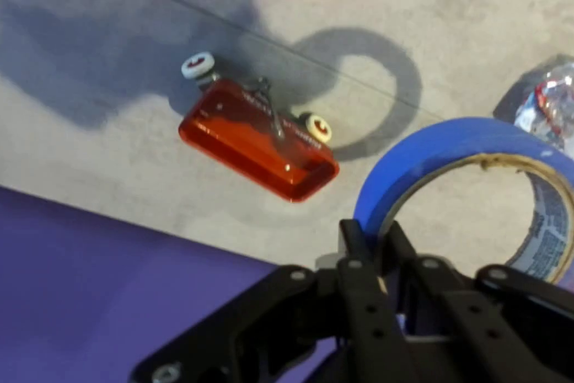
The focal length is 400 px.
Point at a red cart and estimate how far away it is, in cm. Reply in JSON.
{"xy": [256, 146], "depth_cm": 26.7}
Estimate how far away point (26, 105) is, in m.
0.28
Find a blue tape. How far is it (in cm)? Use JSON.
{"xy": [454, 135], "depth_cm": 14.3}
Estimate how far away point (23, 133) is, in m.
0.30
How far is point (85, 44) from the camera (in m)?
0.25
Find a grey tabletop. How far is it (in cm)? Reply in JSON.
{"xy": [129, 171], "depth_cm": 33.0}
